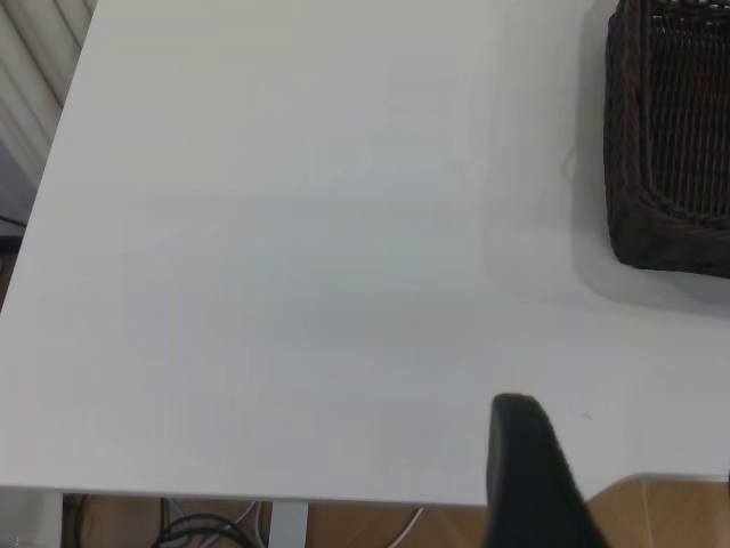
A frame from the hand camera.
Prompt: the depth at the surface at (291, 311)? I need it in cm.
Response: roughly 51.0cm

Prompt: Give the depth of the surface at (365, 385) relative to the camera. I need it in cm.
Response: roughly 48.4cm

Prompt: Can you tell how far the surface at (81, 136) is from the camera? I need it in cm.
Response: roughly 58.4cm

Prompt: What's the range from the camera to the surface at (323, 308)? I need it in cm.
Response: roughly 51.0cm

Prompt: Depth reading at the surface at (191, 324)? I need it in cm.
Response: roughly 50.6cm

